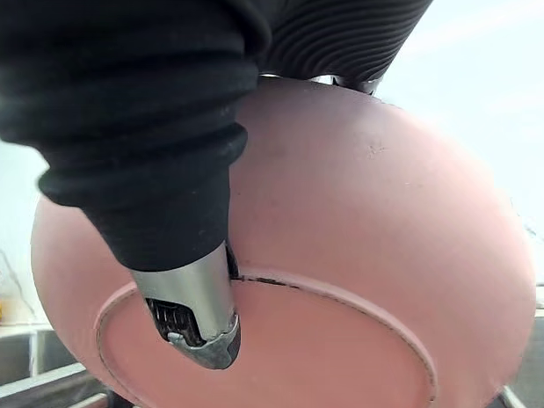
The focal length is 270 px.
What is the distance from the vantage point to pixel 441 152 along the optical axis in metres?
0.088

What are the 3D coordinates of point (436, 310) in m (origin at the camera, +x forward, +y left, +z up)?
(0.089, -0.055, -0.036)

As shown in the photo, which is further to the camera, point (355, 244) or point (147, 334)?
point (147, 334)

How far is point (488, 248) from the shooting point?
0.089 meters

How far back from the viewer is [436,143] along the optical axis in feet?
0.290

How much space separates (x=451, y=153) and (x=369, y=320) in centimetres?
6.2

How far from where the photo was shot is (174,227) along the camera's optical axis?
0.055m

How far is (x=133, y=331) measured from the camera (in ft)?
0.385

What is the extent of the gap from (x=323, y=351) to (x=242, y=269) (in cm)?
5.2

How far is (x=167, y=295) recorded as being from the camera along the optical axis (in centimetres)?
6.5

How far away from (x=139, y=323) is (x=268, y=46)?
11.8 cm

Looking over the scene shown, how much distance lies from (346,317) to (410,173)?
53 millimetres

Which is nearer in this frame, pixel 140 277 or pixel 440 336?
pixel 140 277

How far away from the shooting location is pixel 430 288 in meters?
0.088

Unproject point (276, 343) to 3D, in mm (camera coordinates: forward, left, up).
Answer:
(105, -2, -56)

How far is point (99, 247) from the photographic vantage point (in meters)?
0.095

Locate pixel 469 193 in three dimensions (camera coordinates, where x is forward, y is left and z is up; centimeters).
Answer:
(8.9, -6.4, 0.3)

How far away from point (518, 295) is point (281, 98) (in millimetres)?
106

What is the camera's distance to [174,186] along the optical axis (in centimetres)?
4.8

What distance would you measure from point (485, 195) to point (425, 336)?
0.052 m
